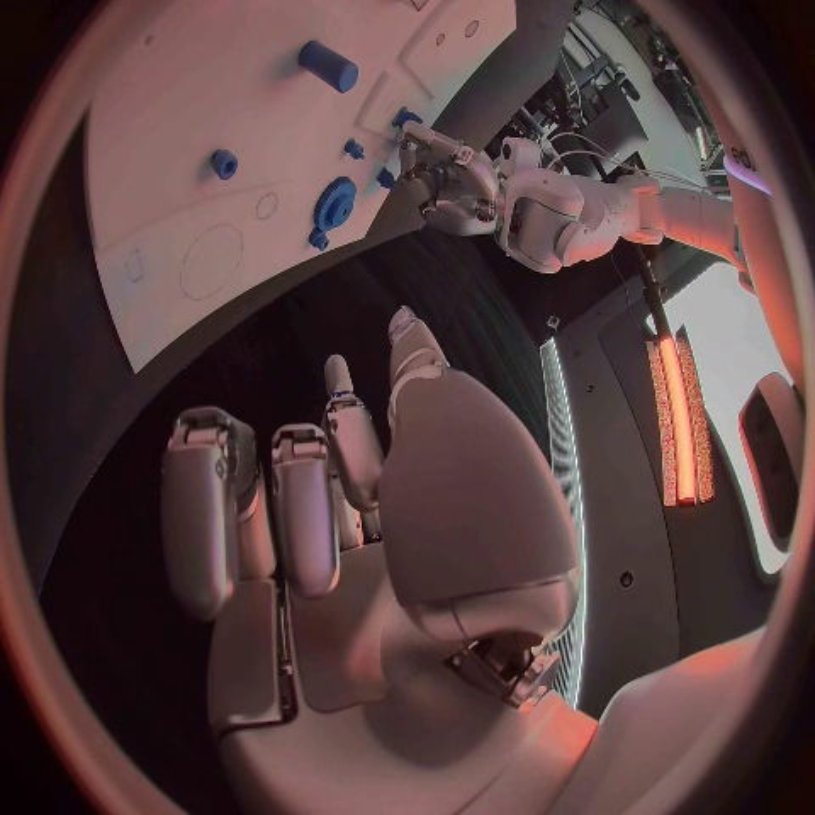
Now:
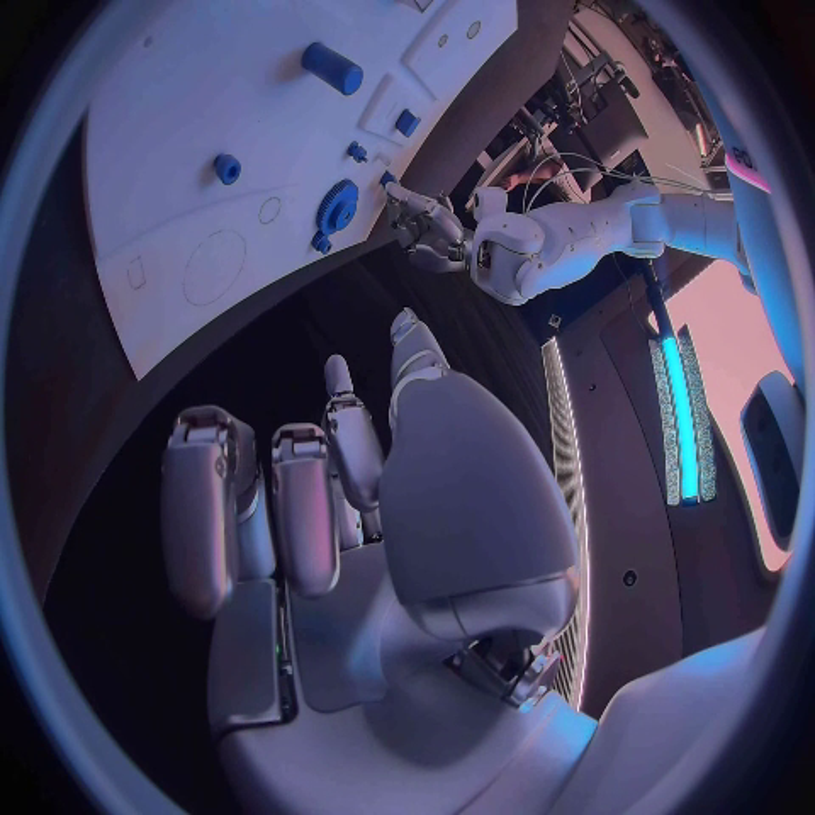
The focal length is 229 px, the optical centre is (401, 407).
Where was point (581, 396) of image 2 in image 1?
[579, 397]
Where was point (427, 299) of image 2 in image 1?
[424, 297]
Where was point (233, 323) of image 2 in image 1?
[230, 318]
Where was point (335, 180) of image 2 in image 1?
[332, 177]
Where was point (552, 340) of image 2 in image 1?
[550, 341]
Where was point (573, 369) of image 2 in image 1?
[571, 370]
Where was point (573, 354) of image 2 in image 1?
[571, 354]
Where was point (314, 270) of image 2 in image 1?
[312, 267]
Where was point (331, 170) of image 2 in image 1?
[328, 167]
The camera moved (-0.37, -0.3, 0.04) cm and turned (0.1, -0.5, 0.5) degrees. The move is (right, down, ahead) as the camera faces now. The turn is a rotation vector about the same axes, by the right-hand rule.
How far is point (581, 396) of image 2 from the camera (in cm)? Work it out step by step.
Match in image 1: (579, 397)
Lens distortion: too large to triangulate
Estimated depth ≈ 170.4 cm
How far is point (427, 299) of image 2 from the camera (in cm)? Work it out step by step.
Match in image 1: (424, 297)
Lens distortion: too large to triangulate
Estimated depth ≈ 116.3 cm
